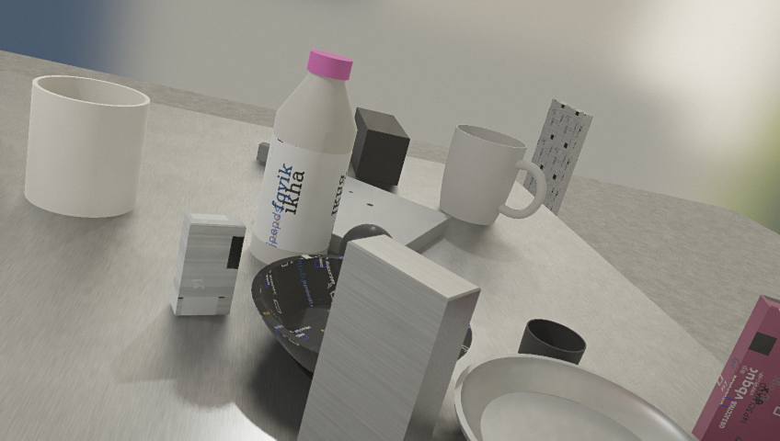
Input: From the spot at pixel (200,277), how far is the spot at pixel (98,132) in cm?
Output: Approximately 14.9 cm
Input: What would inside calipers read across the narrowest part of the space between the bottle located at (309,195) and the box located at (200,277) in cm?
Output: Approximately 6.9 cm
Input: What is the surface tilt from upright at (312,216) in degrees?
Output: Approximately 0°
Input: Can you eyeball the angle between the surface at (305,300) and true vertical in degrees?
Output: Approximately 44°
